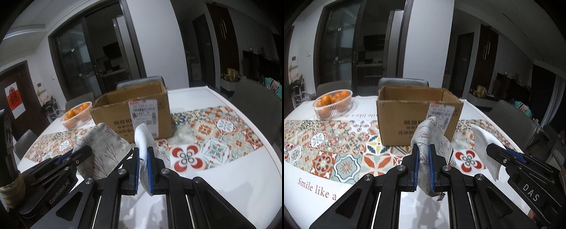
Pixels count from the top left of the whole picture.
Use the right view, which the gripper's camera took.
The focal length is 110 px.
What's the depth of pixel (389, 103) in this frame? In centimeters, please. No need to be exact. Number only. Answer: 24
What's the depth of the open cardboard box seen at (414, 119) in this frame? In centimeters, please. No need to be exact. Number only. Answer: 28
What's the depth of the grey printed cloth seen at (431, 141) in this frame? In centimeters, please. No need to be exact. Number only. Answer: 13
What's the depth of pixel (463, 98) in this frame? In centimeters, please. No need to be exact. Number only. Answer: 279
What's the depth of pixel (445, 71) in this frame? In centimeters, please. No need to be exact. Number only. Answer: 339
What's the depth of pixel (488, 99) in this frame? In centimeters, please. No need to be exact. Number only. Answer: 227
